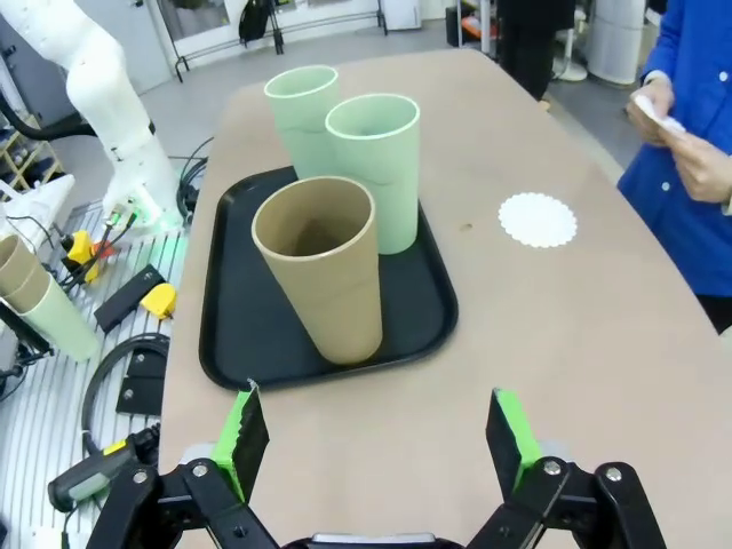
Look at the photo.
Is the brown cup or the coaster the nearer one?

brown cup

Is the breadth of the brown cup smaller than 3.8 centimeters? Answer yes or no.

no

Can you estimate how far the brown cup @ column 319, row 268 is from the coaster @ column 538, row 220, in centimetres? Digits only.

32.2

